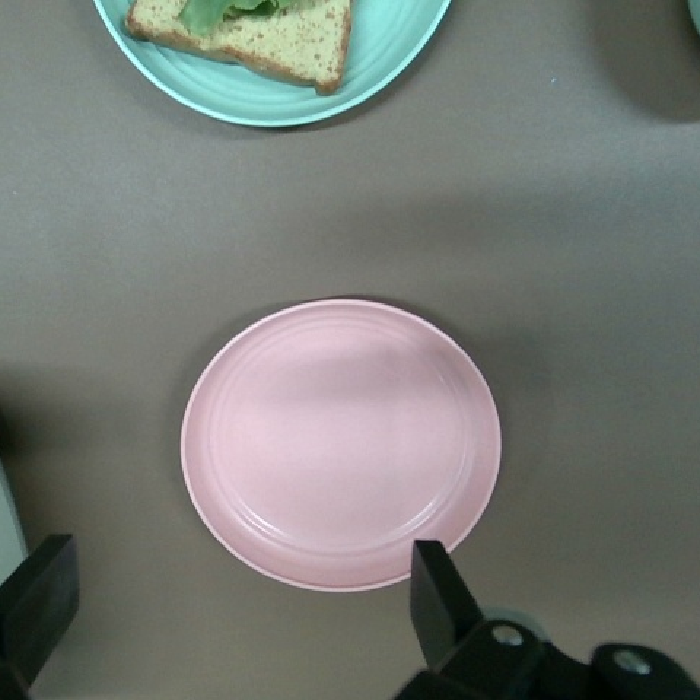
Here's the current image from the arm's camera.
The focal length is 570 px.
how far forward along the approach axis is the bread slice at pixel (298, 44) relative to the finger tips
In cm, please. Roughly 14.8 cm.
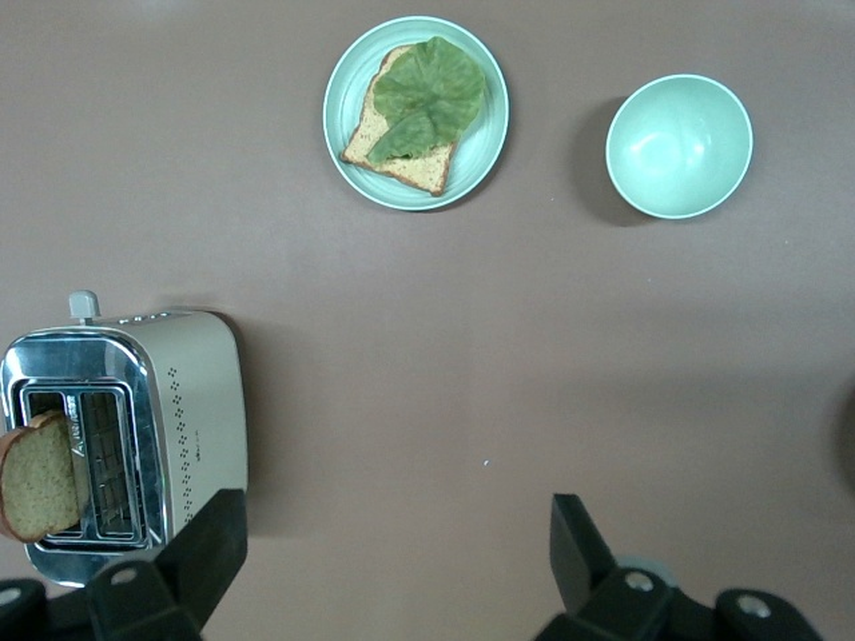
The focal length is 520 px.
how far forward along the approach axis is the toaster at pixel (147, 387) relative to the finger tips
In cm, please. Roughly 28.9 cm.
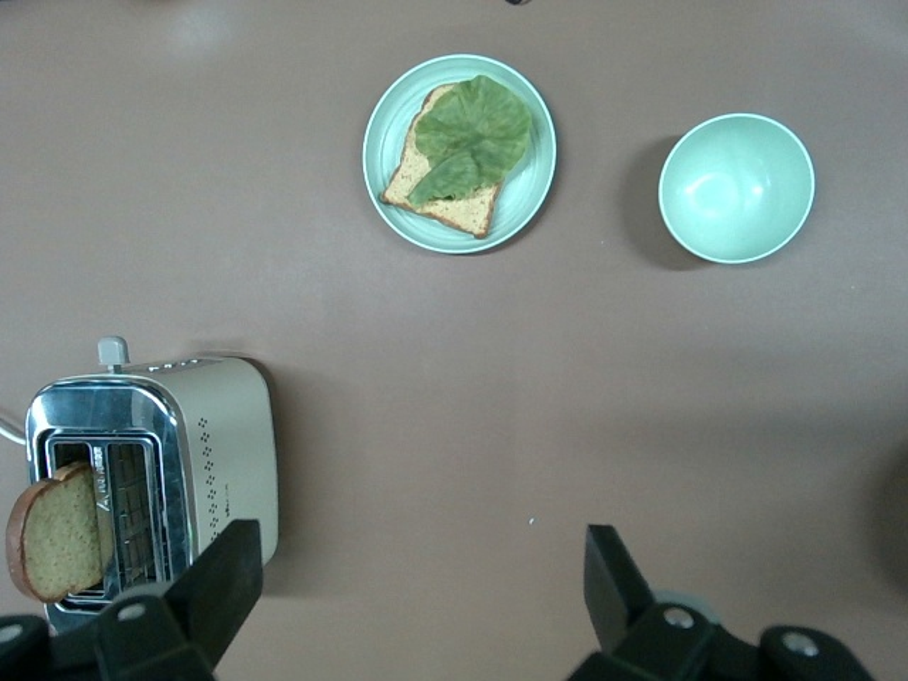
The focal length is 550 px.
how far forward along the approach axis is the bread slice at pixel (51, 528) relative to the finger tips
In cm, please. Roughly 28.1 cm.
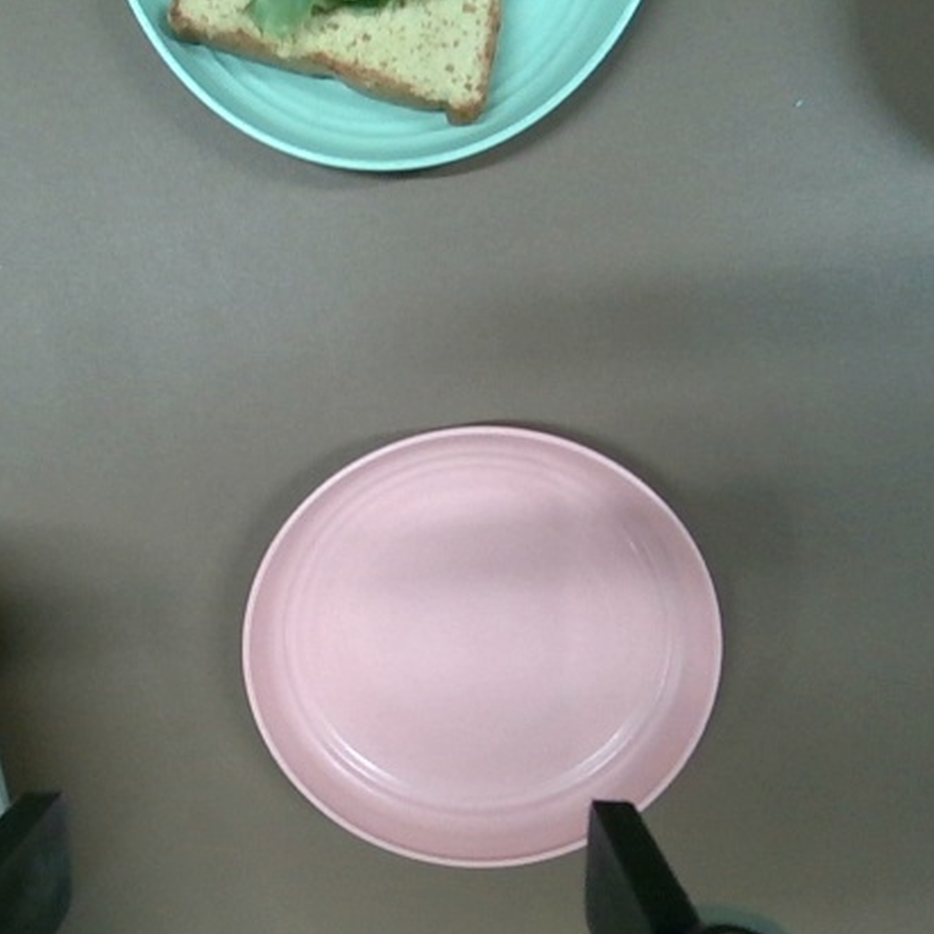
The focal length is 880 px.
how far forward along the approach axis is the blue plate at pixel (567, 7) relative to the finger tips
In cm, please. Roughly 17.4 cm.
